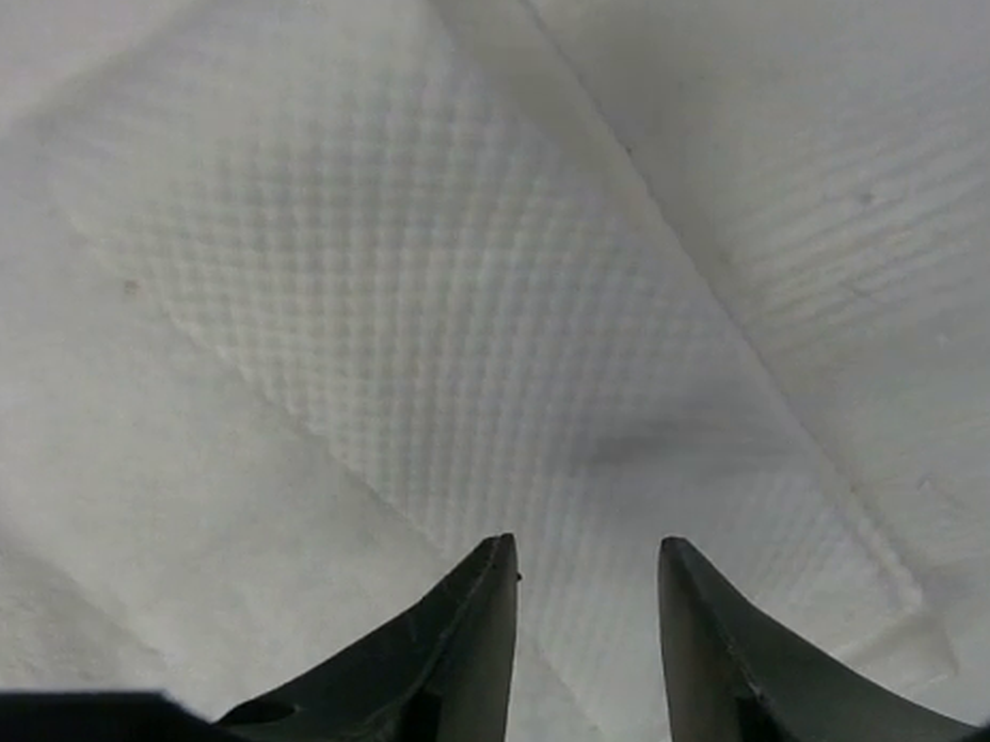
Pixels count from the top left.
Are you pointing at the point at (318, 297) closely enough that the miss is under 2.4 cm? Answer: no
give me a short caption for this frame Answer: Two dark gripper fingers in front of pale, whitish sheet-like material.
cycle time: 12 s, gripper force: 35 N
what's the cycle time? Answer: 12 s
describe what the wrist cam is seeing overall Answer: The view is filled with whitish-grey, thin-looking material that has folds and edges running diagonally. Two dark gripper fingers come in from the bottom with a gap between them. Nothing is visibly held in that gap apart from the pale material seen behind it.
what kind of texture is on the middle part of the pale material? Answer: It has a fine grid of small raised bumps, like an embossed waffle pattern.
